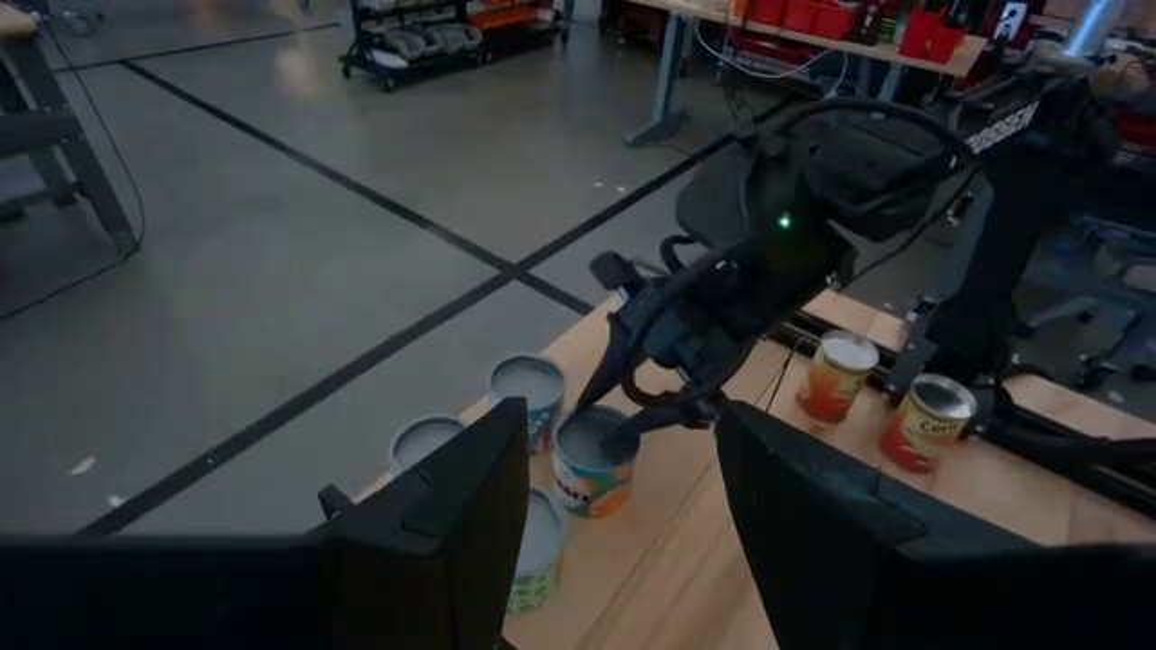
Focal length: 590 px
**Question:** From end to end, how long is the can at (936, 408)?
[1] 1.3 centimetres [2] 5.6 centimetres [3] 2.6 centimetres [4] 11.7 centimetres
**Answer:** [4]

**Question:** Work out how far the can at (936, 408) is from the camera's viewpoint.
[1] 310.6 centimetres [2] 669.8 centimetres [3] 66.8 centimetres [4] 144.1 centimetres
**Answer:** [3]

